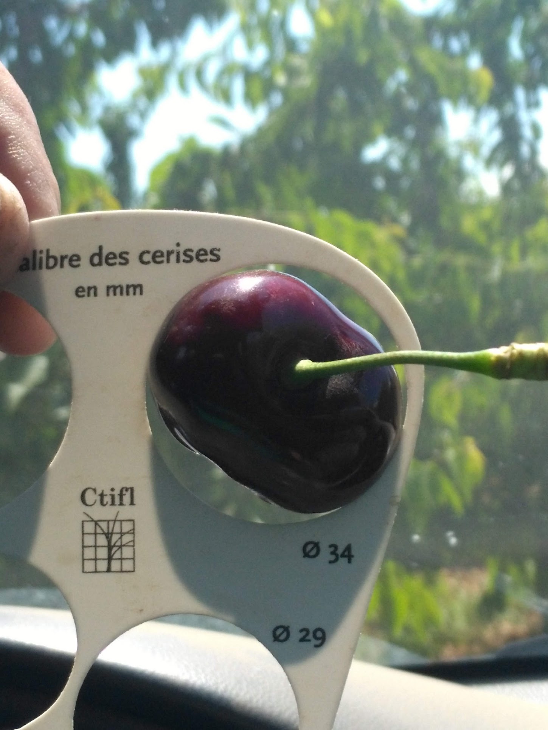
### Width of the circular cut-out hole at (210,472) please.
~3.4 centimetres

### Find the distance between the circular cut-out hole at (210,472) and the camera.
~17.0 centimetres

